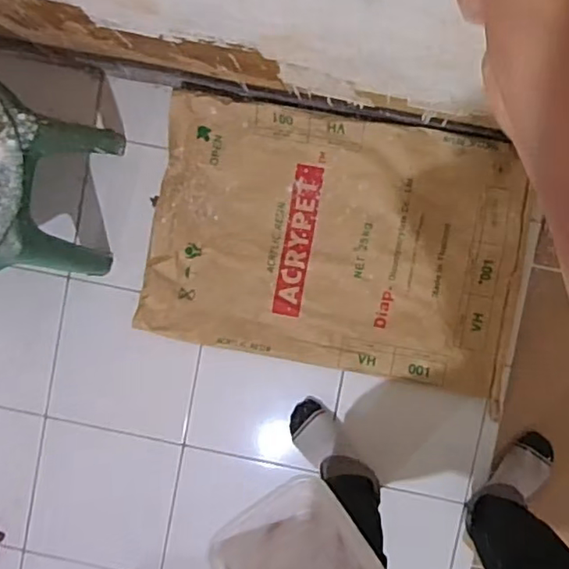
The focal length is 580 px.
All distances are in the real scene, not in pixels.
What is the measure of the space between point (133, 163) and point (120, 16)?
39.0 centimetres

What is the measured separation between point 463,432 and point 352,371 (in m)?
0.266

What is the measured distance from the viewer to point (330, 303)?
3.924 feet

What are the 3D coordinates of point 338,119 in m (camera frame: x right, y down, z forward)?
(0.114, -0.328, 1.156)

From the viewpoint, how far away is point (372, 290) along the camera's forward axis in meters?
1.183

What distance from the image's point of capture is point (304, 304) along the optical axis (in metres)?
1.200

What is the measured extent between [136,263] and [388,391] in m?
0.598

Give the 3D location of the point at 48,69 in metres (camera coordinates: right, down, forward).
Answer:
(-0.476, -0.440, 1.258)

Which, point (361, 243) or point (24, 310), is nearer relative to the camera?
point (361, 243)

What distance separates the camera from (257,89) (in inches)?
45.43

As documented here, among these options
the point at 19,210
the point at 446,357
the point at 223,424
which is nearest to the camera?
the point at 19,210

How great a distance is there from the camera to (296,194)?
119.7cm

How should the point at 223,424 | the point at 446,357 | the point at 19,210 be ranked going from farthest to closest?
1. the point at 223,424
2. the point at 446,357
3. the point at 19,210

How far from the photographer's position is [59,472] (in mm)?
1333

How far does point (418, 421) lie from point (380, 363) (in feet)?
0.503

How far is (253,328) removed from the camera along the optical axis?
1.205m

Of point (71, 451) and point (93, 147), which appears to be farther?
point (71, 451)

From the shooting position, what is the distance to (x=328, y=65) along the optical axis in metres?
0.925

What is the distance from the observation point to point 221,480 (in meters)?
1.313

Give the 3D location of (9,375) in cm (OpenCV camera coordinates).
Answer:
(-58.8, 20.0, 133.8)

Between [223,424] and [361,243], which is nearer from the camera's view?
[361,243]

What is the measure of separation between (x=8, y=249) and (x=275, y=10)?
59.7cm

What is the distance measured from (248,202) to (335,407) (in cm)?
46.5
